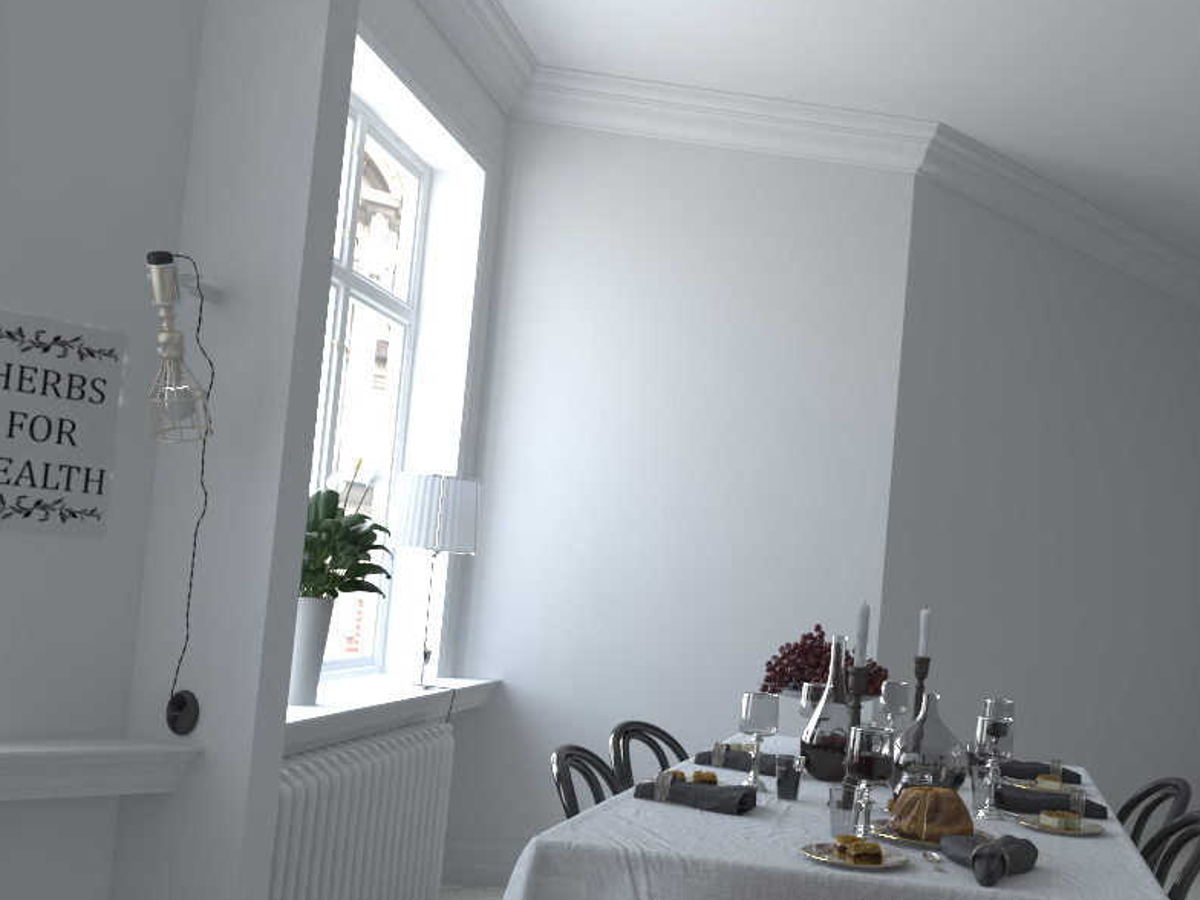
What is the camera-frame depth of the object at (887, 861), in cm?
230.2
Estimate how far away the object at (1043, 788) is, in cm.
344.1
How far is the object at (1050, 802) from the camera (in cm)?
309.0
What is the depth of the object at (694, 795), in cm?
273.0
